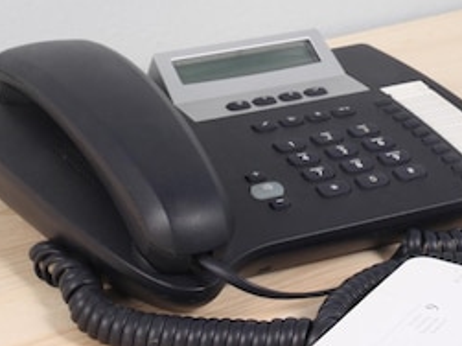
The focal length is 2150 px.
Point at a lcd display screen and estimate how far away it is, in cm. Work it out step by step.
Location: (247, 61)
Endpoints: (175, 70), (315, 52)
Span in pixels = sqrt((315 - 175)^2 + (70 - 52)^2) = 141 px
True span: about 6.4 cm
Distance from the camera = focal length * true span / span in pixels = 2150 * 6.4 / 141 = 97.6 cm
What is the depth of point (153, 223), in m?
0.79
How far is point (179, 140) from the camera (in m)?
0.83
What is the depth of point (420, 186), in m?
0.88
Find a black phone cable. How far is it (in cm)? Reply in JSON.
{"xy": [280, 330], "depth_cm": 78.2}
